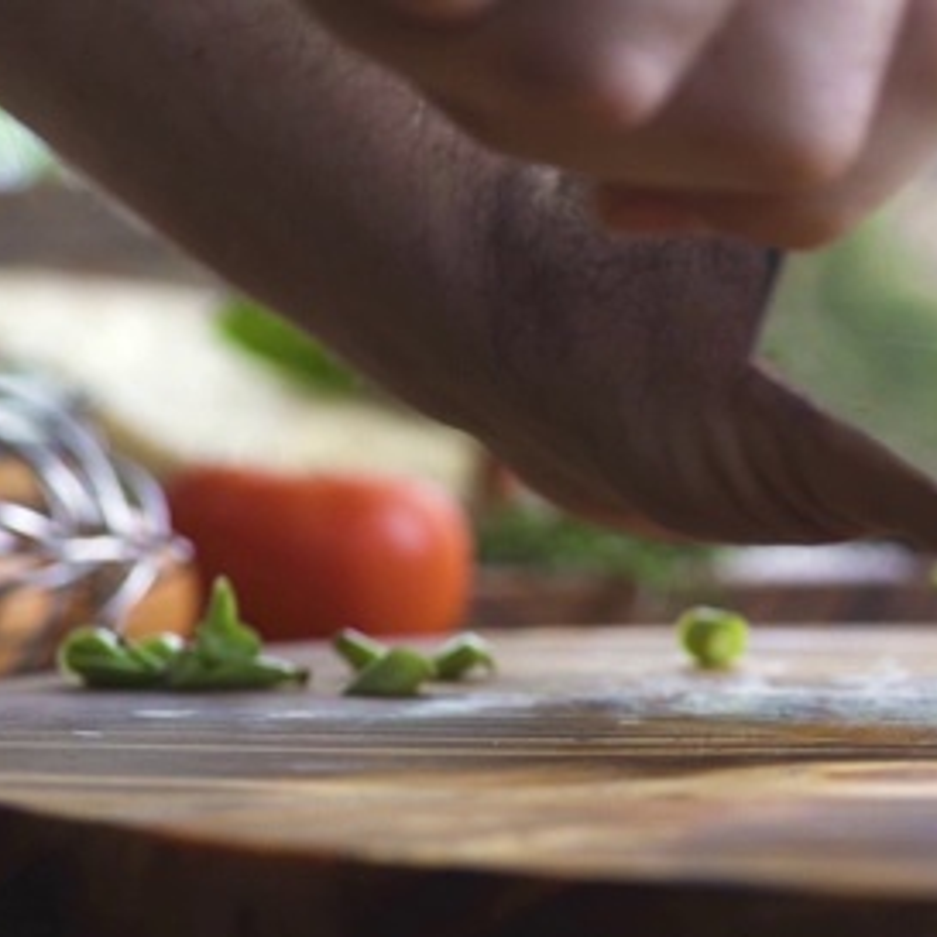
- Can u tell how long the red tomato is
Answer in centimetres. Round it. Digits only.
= 8
